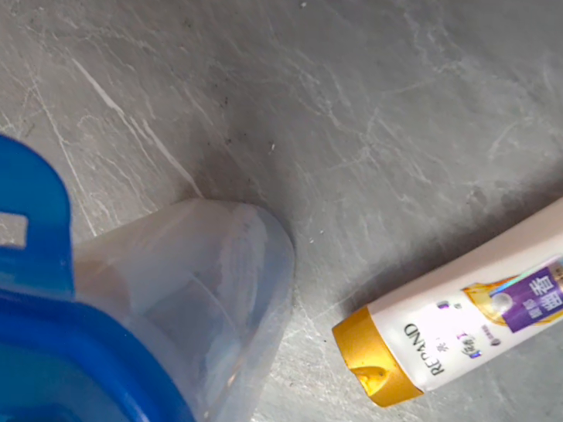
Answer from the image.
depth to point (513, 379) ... 8.7 in
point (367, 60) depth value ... 8.3 in
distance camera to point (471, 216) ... 8.4 in
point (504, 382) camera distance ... 8.7 in
